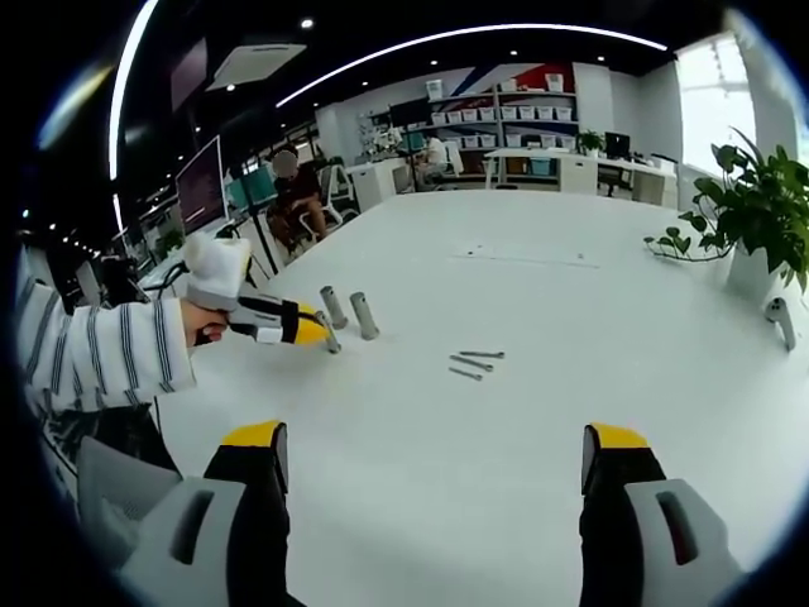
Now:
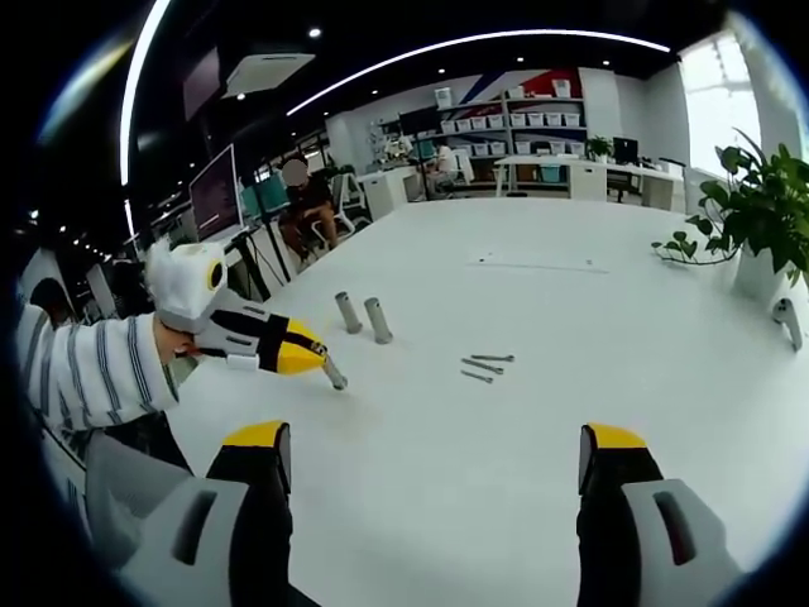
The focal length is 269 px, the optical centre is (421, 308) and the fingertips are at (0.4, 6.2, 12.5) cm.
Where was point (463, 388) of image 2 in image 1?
[453, 386]
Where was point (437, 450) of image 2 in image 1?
[428, 450]
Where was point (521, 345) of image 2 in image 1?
[511, 341]
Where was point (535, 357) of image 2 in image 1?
[525, 352]
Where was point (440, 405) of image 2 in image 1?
[429, 403]
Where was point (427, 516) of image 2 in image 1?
[421, 516]
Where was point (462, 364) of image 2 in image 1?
[450, 361]
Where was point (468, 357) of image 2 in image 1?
[457, 353]
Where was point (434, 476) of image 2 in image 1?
[425, 475]
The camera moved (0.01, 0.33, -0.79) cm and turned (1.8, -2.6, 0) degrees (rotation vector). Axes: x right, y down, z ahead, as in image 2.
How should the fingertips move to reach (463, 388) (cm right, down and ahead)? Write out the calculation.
Same point in image 1: (453, 386)
Lens distortion: small
Without the rotation = (453, 386) rotated by (-1.8, 2.6, 0) degrees = (466, 396)
Parallax in y = 396 - 388 = 8 px, too small to triangulate
Estimated depth ~ 28.2 cm
Right of the camera ~ 4.6 cm
Down from the camera ~ 8.7 cm
From the fingertips = (right, down, depth) - fingertips = (4.6, 8.7, 28.2) - (0.4, 6.2, 12.5) = (4.2, 2.5, 15.7) cm
Is that point where the fingertips would close? no
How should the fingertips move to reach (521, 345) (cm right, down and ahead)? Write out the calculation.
Same point in image 1: (511, 341)
Lens distortion: small
Without the rotation = (511, 341) rotated by (-1.8, 2.6, 0) degrees = (525, 350)
Parallax in y = 350 - 345 = 5 px, too small to triangulate
Estimated depth ~ 31.6 cm
Right of the camera ~ 12.4 cm
Down from the camera ~ 4.6 cm
From the fingertips = (right, down, depth) - fingertips = (12.4, 4.6, 31.6) - (0.4, 6.2, 12.5) = (12.0, -1.6, 19.1) cm
Is that point where the fingertips would close? no
